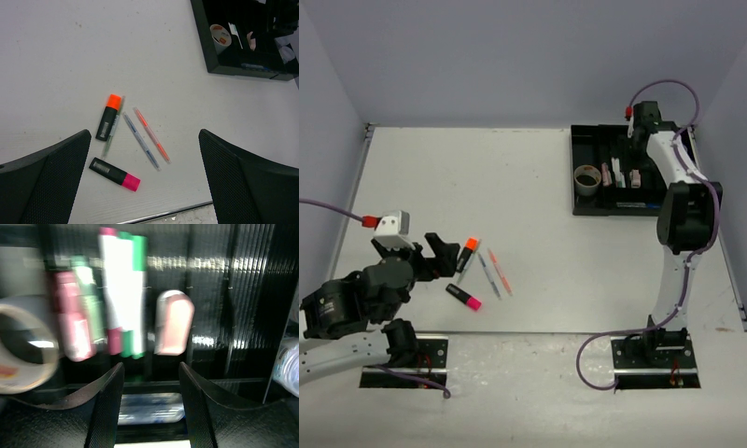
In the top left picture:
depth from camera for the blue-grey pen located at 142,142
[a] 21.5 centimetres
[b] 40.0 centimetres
b
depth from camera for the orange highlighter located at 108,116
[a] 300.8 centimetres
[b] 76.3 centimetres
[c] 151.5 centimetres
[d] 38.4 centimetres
d
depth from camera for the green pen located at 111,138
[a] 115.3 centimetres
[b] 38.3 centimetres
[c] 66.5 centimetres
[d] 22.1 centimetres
b
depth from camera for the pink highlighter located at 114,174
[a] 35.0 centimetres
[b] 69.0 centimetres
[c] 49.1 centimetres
a
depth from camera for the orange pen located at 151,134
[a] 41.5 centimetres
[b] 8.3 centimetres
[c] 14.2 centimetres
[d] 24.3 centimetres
a
